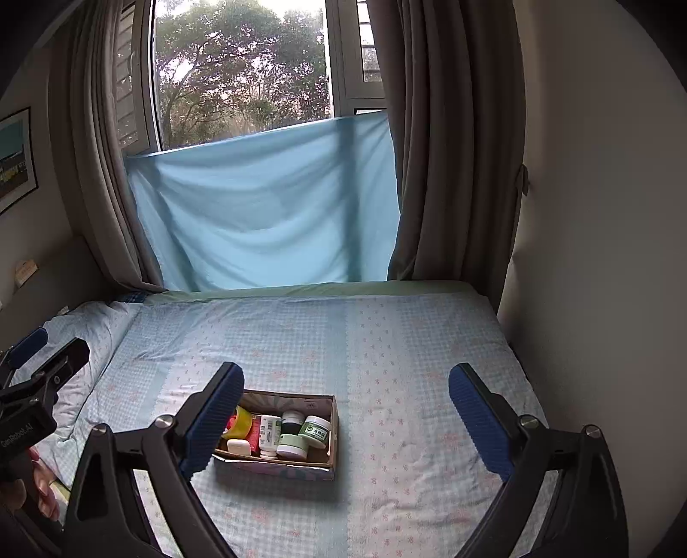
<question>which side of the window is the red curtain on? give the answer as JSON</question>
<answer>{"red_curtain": null, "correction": "no red curtain here, the curtains on both sides of the window are grey-brown"}</answer>
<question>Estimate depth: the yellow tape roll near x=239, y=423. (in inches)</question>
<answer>20.2</answer>
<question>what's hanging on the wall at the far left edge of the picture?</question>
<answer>It's a framed picture.</answer>
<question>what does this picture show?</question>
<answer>A gripper's open fingers over a bed with a small open box of containers on it, with a curtained window behind and part of a hand and another device at the left.</answer>
